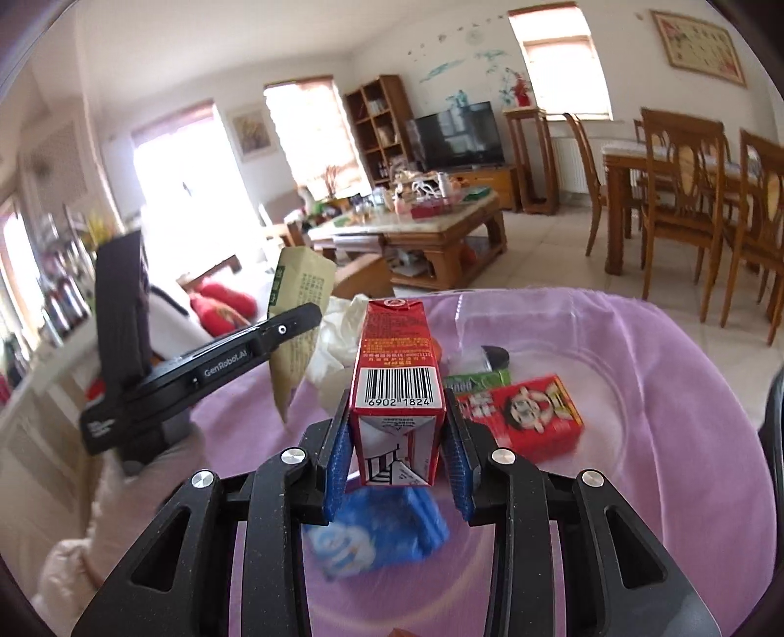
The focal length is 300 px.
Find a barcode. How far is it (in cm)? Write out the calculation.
Position in the image: (382, 385)
Endpoints: (357, 386), (437, 386)
Span in pixels = 437 - 357 = 80 px
Actual span: about 3.0 cm
Depth = focal length * actual span / span in pixels = 300 * 3.0 / 80 = 11.2 cm
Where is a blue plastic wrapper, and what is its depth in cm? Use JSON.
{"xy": [379, 527], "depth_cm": 14.1}
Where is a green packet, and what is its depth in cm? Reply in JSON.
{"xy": [464, 383], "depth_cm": 22.5}
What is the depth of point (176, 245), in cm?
256.9
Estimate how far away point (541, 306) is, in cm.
28.3
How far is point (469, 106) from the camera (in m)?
2.648
